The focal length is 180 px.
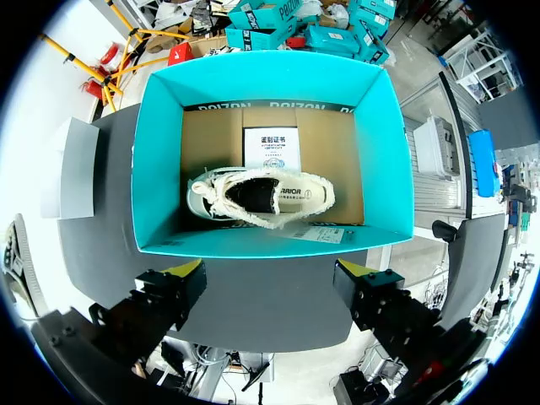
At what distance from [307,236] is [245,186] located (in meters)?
0.124

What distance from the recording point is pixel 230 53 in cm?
19.5

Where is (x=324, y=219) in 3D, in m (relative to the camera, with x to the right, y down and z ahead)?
(0.106, 0.038, 0.344)

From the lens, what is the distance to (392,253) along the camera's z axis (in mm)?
1153

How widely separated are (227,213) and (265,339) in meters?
0.354

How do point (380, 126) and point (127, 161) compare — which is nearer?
point (380, 126)

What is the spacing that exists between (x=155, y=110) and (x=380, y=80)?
0.398m

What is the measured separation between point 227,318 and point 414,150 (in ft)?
5.235

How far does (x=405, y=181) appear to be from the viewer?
0.706ft

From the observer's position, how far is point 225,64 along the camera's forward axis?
21.6cm

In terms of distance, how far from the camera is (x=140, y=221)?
205 mm

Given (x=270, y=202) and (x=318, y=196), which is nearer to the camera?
(x=270, y=202)

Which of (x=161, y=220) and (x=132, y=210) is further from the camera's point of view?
(x=161, y=220)

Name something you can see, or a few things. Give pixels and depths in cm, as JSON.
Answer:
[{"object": "teal shoebox", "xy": [160, 169], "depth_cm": 26.4}]

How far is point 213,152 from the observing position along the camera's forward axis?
34.2 centimetres

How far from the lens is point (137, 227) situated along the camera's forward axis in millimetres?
198

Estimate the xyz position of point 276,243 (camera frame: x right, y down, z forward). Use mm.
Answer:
(7, 58, 236)

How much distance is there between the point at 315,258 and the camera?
35.0cm
